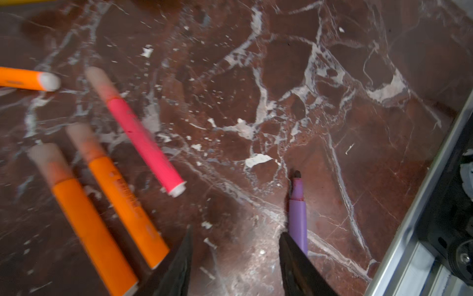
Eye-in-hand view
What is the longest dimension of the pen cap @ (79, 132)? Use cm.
Around 3.6 cm
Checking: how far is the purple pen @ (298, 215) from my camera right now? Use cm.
Around 14.8 cm
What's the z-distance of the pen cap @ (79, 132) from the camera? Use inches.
Around 5.6 in
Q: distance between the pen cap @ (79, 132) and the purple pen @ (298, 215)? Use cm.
Around 20.2 cm
